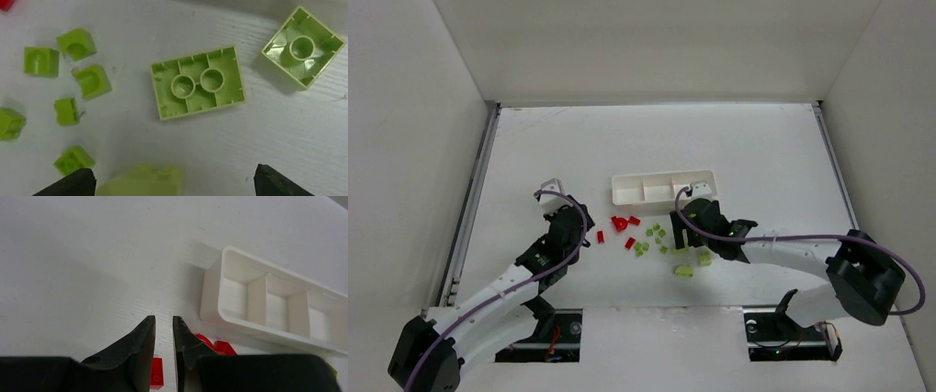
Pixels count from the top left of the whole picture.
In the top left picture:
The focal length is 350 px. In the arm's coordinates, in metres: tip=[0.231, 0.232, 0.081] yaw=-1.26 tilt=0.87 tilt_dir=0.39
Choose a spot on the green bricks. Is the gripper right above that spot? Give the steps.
Green bricks: pixel (198, 82)
Where the gripper would land: (188, 160)
Error right in the picture ≈ 0.009 m
Error up in the picture ≈ 0.043 m
Picture right, in the arm's axes = (cos(yaw), sin(yaw)) = (cos(-1.26), sin(-1.26)) = (0.306, -0.952)
Picture up, in the arm's axes = (-sin(yaw), cos(yaw)) = (0.952, 0.306)
Move = error right * picture right + error up * picture up = 0.009 * (0.306, -0.952) + 0.043 * (0.952, 0.306) = (0.044, 0.005) m
Goal = tip + move = (0.231, 0.232) + (0.044, 0.005) = (0.275, 0.237) m
Distance to move = sqrt(0.044^2 + 0.005^2) = 0.044 m
Lined up (within 0.02 m)? 0.044 >= 0.02, so no
